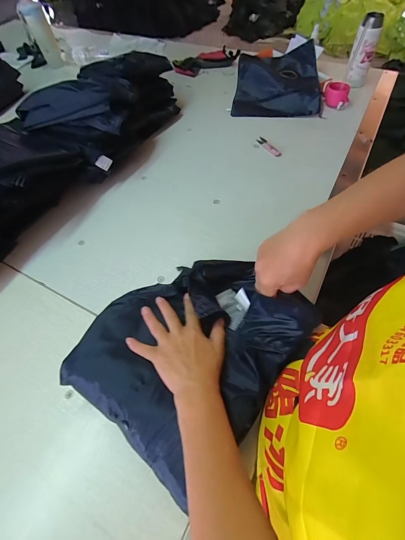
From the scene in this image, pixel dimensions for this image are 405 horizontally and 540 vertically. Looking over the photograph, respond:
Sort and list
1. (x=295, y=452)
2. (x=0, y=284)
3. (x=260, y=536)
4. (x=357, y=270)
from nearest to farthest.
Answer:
(x=295, y=452) → (x=260, y=536) → (x=0, y=284) → (x=357, y=270)

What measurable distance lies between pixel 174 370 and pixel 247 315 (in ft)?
0.431

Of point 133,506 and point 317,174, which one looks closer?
point 133,506

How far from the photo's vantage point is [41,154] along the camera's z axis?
583 mm

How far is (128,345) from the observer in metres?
0.409

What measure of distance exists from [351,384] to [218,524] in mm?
178

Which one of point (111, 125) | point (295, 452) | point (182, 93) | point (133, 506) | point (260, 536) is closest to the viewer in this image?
point (295, 452)

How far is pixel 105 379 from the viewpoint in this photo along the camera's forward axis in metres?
0.387

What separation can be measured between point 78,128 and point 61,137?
0.156 feet

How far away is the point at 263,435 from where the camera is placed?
14.21 inches

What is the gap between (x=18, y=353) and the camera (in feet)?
1.695

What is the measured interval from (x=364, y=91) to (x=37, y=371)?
118.1 cm

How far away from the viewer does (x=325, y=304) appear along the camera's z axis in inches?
44.51

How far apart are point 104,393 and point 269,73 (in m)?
1.014

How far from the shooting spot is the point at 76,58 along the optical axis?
44.00 inches

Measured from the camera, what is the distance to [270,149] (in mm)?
743

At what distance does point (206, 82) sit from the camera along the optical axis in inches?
39.20

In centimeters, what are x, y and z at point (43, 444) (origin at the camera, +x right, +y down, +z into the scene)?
(-23.1, 25.5, 43.2)

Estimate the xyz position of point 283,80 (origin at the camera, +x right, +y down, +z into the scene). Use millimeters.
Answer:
(265, -618, 856)

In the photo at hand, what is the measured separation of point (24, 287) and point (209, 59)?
105.1 centimetres

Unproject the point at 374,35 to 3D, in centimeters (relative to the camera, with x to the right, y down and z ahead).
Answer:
(50.9, -69.5, 76.5)

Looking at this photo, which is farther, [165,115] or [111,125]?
[165,115]

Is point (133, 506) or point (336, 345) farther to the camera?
point (133, 506)
